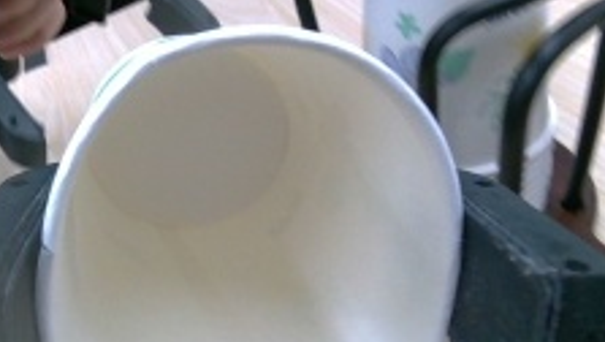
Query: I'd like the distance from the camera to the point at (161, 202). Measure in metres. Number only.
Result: 0.143
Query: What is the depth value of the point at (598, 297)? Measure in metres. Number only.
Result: 0.074
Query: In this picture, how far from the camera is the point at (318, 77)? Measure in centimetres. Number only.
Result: 9.8
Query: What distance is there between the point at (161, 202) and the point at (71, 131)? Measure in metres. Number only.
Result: 0.277
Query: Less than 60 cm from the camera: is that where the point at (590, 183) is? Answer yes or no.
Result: Yes
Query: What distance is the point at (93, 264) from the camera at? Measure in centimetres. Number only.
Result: 10.0
